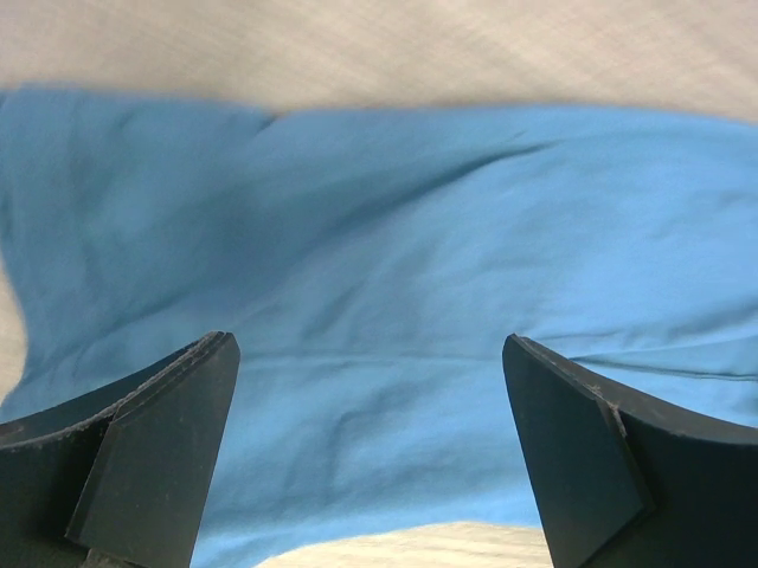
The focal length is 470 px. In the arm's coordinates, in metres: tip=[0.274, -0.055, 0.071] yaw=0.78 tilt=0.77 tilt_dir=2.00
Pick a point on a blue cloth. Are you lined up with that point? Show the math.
Blue cloth: pixel (370, 249)
Where the gripper would land, going straight down: (326, 306)
Gap right in the image ≈ 0.020 m
Gap up in the image ≈ 0.026 m
Image right, in the arm's axes = (cos(yaw), sin(yaw)) = (cos(0.78), sin(0.78)) = (0.711, 0.703)
Image up, in the arm's axes = (-sin(yaw), cos(yaw)) = (-0.703, 0.711)
Move = gap right * image right + gap up * image up = 0.020 * (0.711, 0.703) + 0.026 * (-0.703, 0.711) = (-0.004, 0.033) m
Target = tip + move = (0.274, -0.055) + (-0.004, 0.033) = (0.270, -0.022) m
Distance to move = sqrt((-0.004)^2 + 0.033^2) = 0.033 m
Lined up (within 0.02 m)? 0.033 >= 0.02, so no
